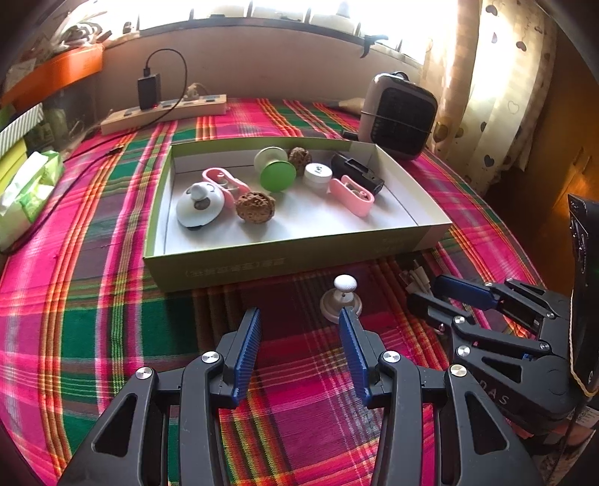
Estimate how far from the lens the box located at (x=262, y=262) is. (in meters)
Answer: 0.134
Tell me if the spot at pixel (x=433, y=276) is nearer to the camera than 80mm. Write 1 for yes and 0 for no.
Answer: 0
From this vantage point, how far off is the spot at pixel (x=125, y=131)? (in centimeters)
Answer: 28.2
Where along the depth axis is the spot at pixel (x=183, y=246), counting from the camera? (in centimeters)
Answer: 15.3
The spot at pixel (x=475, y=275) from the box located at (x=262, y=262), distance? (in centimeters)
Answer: 22.1
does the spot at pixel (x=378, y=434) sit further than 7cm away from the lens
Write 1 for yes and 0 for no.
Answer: 1
